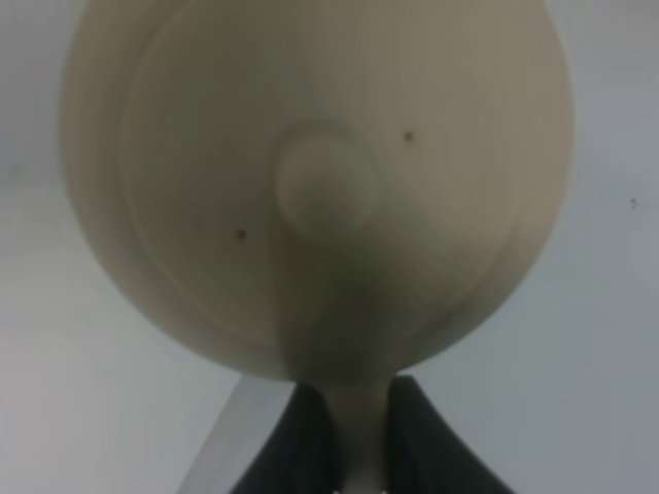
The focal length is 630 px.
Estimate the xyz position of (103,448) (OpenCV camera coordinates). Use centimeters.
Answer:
(-12.6, 11.0, 34.9)

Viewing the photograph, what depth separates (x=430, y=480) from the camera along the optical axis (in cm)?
8.2

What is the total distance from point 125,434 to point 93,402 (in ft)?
0.18

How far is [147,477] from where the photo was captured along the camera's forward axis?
420 millimetres

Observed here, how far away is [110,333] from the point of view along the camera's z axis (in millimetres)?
276

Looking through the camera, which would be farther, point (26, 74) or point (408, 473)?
point (26, 74)

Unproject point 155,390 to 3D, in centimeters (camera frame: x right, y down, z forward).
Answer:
(-9.5, 7.7, 34.1)

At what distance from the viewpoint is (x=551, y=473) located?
36.5 cm

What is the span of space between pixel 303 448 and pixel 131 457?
0.33 metres

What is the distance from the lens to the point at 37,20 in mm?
159

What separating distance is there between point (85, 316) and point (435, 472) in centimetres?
20.7

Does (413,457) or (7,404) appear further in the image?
(7,404)

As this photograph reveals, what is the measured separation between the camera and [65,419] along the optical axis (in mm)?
303

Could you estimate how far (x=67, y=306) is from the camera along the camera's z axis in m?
0.24

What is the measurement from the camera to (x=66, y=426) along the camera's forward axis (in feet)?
1.01

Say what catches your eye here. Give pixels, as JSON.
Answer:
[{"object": "brown teapot", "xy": [310, 185]}]

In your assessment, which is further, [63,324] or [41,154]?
[63,324]
